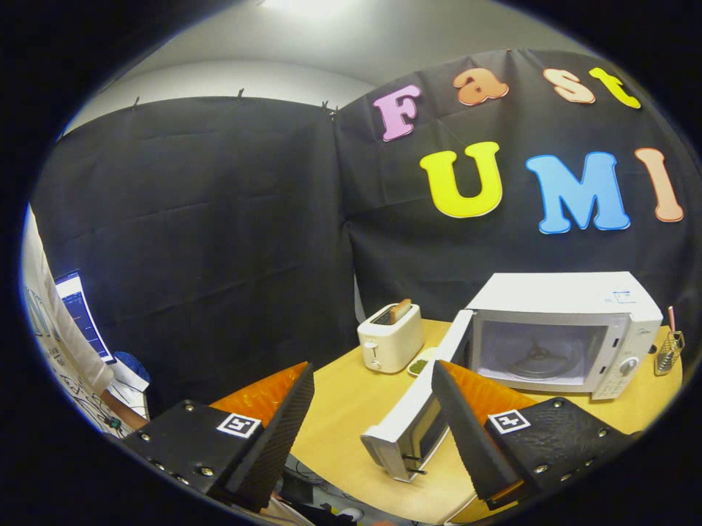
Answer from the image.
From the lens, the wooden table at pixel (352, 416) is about 43.1 cm away.
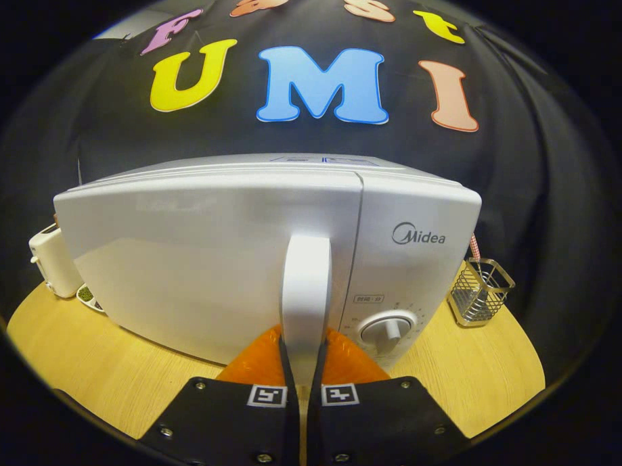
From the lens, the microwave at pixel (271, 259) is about 11.4 cm away.
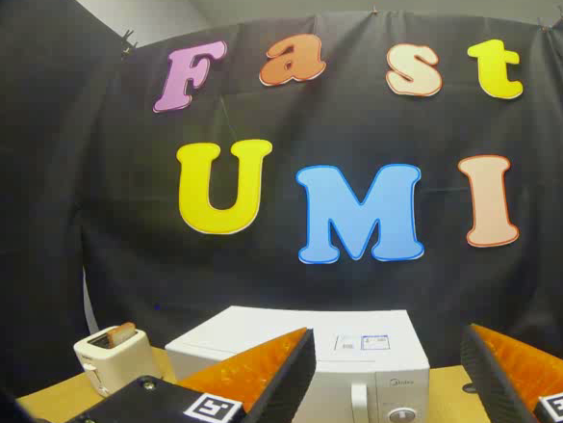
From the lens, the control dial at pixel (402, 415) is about 31.8 cm away.
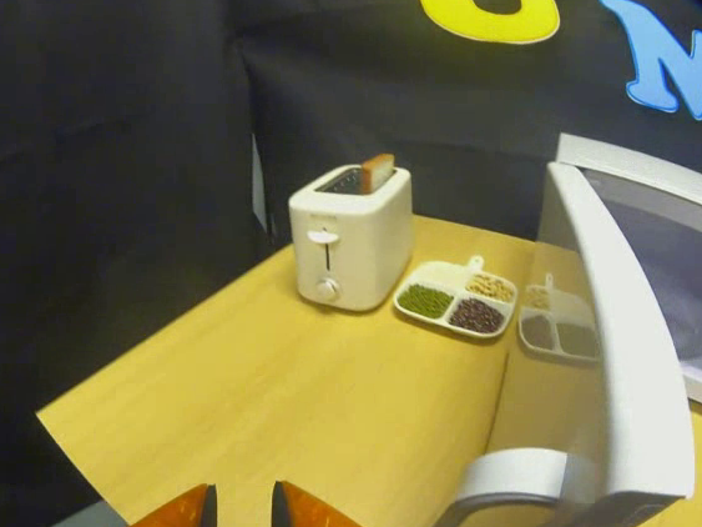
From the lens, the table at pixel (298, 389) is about 40.4 cm away.
